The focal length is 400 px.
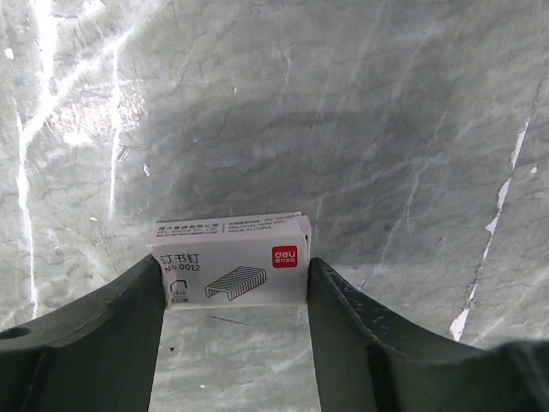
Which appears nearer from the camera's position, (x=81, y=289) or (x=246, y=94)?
(x=246, y=94)

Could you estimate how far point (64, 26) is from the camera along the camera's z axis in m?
0.107

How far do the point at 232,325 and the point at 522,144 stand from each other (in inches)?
5.17

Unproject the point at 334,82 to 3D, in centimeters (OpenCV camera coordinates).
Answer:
(1.8, -3.7, 12.0)

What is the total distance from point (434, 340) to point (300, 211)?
0.250 ft

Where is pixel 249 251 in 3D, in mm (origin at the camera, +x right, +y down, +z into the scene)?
(-8, 15, 132)

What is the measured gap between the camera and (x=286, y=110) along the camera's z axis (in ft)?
0.405

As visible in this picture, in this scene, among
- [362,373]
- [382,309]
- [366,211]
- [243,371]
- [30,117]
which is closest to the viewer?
[362,373]

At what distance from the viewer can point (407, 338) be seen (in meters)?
0.074

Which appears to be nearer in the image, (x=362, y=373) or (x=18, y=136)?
(x=362, y=373)

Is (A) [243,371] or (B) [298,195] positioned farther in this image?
(A) [243,371]

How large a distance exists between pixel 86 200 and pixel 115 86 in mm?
44

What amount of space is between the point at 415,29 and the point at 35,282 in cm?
16.4

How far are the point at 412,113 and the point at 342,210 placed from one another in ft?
0.131

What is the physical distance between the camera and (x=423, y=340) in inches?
2.87

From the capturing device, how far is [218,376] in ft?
0.631

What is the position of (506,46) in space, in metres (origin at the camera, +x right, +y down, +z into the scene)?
(0.067, -0.046, 0.118)

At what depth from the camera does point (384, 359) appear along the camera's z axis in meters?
0.062

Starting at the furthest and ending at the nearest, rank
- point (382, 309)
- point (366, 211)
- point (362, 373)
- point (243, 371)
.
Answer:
1. point (243, 371)
2. point (366, 211)
3. point (382, 309)
4. point (362, 373)

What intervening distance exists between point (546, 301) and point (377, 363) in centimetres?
15.2

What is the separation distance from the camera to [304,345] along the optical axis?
0.183 metres

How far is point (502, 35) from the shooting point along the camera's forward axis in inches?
4.57

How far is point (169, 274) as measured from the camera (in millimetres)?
136
